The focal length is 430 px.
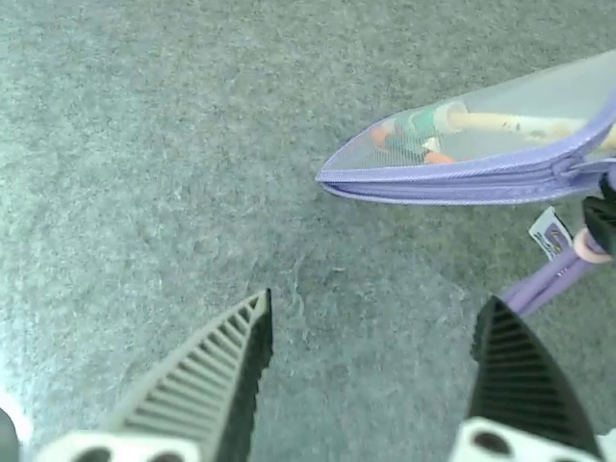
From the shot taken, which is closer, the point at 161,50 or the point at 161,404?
the point at 161,404

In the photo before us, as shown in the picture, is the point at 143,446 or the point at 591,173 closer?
the point at 143,446

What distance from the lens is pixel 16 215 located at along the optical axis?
0.291 metres

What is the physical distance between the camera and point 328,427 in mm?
281

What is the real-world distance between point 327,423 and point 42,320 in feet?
0.627

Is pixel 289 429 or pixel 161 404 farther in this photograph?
pixel 289 429

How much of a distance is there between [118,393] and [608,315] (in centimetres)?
37.3

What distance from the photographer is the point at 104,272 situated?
0.289 metres

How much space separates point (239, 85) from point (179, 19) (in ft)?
0.269

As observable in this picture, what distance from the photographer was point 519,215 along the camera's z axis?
374 millimetres

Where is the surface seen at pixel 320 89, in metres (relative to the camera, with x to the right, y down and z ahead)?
(0.012, -0.123, 0.381)

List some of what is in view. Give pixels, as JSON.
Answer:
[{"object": "small white tag", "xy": [551, 233]}, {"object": "purple cord", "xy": [539, 284]}]

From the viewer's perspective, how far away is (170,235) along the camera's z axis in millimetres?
307

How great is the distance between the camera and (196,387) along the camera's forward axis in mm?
91

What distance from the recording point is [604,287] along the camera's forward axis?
36.4 cm

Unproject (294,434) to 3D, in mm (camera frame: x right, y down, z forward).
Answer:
(-8, 129, 276)

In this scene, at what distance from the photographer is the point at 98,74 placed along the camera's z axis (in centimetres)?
34.3

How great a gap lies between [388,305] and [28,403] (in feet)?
0.777
